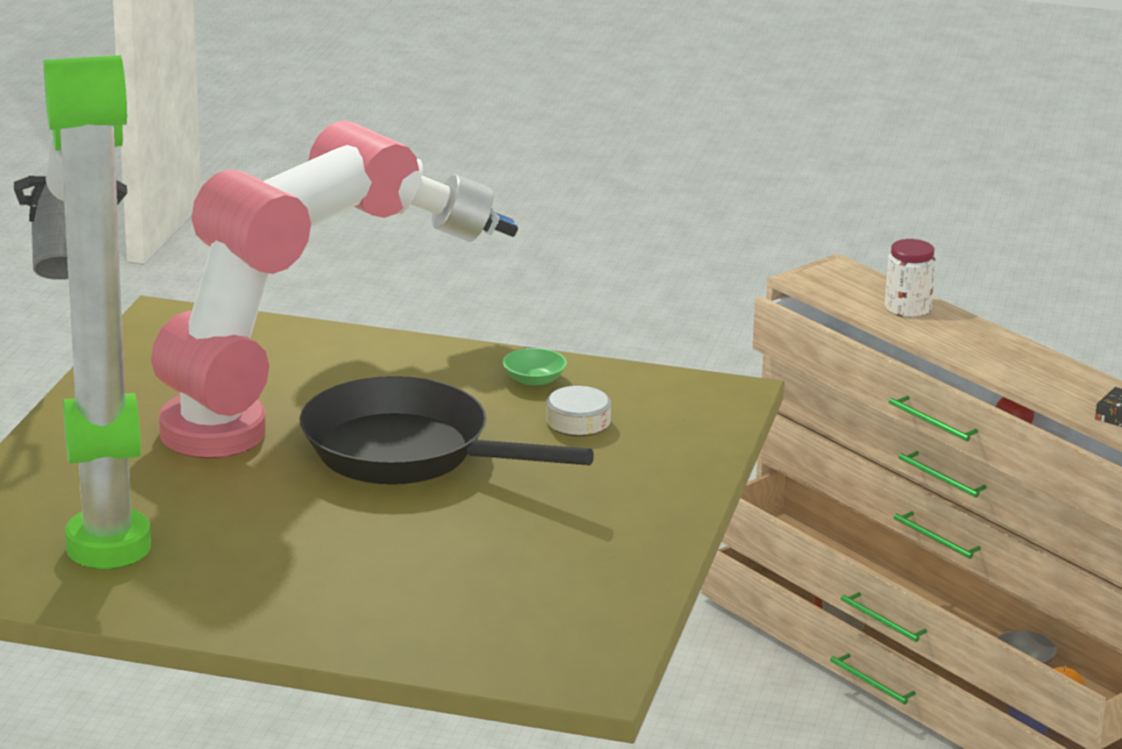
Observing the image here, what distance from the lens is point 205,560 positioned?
342.8 cm

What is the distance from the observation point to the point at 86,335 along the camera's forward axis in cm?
326.8

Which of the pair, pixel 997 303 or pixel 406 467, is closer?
pixel 406 467

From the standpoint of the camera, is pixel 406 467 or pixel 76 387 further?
pixel 406 467

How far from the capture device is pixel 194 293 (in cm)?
616.2

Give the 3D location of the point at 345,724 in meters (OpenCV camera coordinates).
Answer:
(-0.352, 0.573, 4.678)

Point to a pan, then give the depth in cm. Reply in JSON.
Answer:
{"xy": [409, 431], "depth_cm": 373.0}

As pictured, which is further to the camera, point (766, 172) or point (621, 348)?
point (766, 172)

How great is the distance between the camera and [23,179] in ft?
12.21

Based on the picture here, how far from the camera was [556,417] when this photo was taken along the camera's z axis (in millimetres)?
3731

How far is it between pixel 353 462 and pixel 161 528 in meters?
0.26

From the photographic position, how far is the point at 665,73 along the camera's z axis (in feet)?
24.37

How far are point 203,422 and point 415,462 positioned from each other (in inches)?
11.60

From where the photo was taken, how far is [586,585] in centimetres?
339.4

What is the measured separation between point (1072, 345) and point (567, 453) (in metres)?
2.69

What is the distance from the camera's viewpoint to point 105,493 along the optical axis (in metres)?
3.38

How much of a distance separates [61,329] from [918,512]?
2082mm

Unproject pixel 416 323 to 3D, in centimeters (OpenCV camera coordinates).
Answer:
(-30.5, -10.8, 605.0)

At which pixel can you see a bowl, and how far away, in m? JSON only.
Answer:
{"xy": [534, 366], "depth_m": 3.902}
